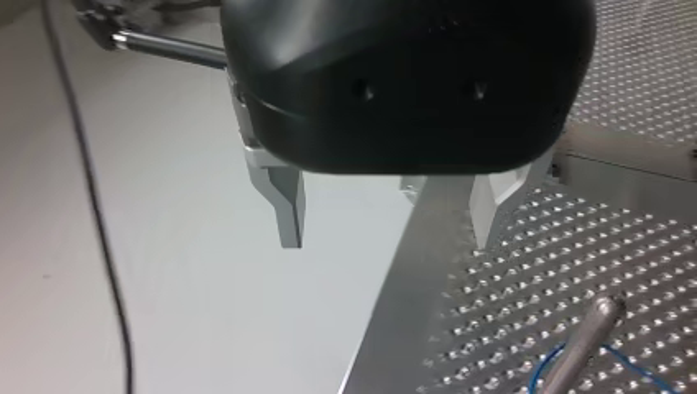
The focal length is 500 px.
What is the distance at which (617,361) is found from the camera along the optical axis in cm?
35.2

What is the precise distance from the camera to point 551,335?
36.5 cm

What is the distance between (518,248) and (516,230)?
2.1 cm

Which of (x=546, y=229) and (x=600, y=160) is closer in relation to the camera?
(x=546, y=229)

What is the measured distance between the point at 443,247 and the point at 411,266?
36 millimetres

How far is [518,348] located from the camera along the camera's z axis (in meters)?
0.358

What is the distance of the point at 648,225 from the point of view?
0.448m

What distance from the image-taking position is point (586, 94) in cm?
60.4

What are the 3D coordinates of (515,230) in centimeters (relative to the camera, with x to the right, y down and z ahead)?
(14.2, 1.6, 44.0)

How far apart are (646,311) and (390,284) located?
19.8 centimetres

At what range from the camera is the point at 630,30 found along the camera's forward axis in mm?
732

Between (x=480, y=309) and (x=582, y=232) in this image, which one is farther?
(x=582, y=232)

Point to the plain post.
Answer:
(587,337)

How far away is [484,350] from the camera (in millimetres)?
356

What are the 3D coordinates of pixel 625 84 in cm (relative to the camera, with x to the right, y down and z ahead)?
(33.7, -15.9, 62.3)

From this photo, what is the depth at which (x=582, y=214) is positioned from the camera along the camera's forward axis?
0.457 meters

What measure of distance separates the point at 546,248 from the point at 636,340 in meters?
0.097

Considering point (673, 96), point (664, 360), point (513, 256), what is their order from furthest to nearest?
point (673, 96) → point (513, 256) → point (664, 360)
